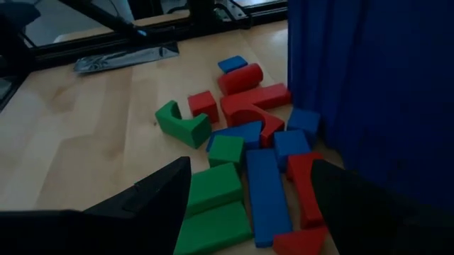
Imagine showing someone this image flipped left-to-right; which object would they see farther right, the small green block near <191, 130> or the blue block near <272, 222>?
the small green block
Subtracting the camera distance of the blue block near <272, 222> from that of the red block near <201, 101>, is the result positive or negative?
positive
If the red block near <201, 101> and the blue block near <272, 222> were lined up directly in front of the lens without changing how far each is from it, which would stay fully visible, the blue block near <272, 222> or the red block near <201, 101>?
the blue block
If the blue block near <272, 222> had been mistakenly moved to exactly where the red block near <201, 101> is, which way would it need to go back in the image, right or left?
right
